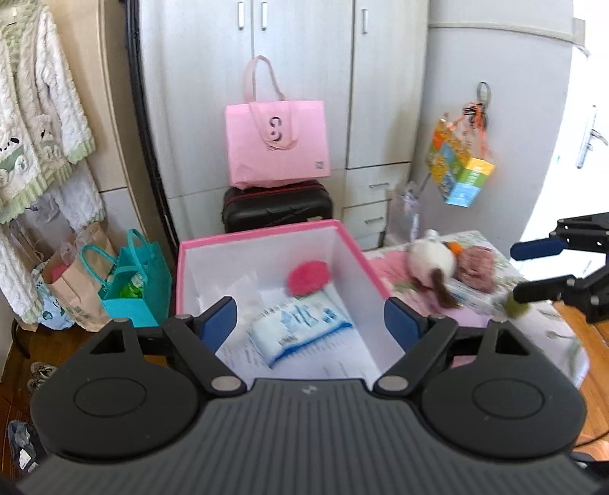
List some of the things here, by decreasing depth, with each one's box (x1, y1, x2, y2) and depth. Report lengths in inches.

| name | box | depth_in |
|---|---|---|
| colorful gift bag | [81, 229, 172, 327] | 36.1 |
| white wardrobe | [139, 0, 428, 249] | 34.3 |
| black suitcase | [222, 180, 333, 233] | 33.7 |
| pink tote bag | [225, 56, 330, 189] | 33.3 |
| colorful gift bag | [427, 117, 495, 207] | 32.1 |
| brown paper bag | [42, 223, 115, 332] | 27.8 |
| white plush toy | [408, 230, 458, 308] | 15.2 |
| pink plush toy | [455, 246, 495, 293] | 14.8 |
| white pink storage box | [176, 220, 404, 385] | 13.5 |
| blue white wipes package | [250, 291, 353, 367] | 13.0 |

